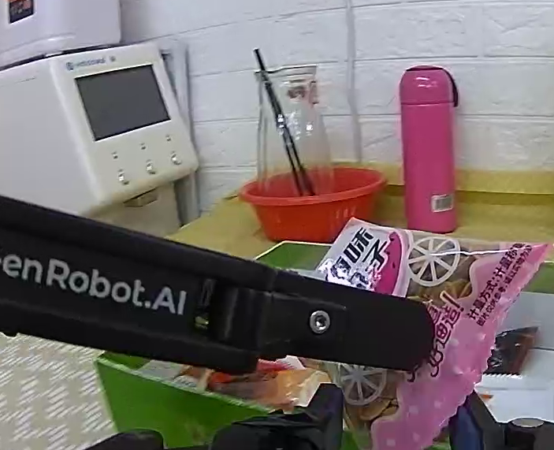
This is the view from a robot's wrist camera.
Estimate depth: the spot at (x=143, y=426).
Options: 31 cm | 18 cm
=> 31 cm
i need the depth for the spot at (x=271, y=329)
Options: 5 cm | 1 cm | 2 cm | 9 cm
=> 9 cm
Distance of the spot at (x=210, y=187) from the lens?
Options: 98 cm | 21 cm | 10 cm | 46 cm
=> 98 cm
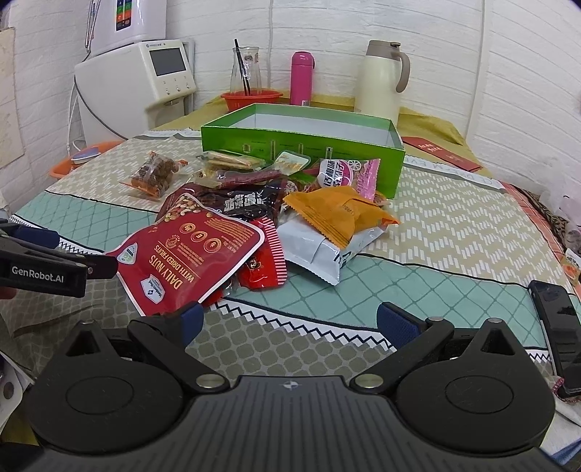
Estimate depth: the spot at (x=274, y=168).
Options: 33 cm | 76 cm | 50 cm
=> 33 cm
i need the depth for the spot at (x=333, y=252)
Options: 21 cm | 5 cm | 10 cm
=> 21 cm
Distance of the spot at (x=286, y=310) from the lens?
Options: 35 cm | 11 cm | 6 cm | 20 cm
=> 20 cm
